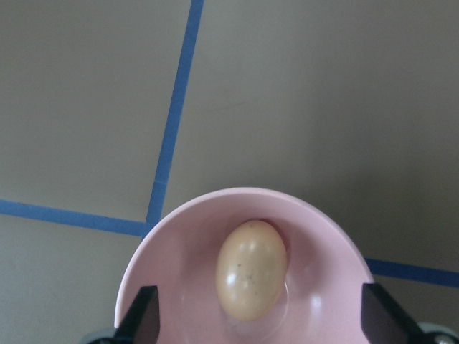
- What's the egg's width in millimeters?
- Approx. 42 millimetres
- Guess the length of the egg. Give it in millimeters.
- Approx. 60 millimetres
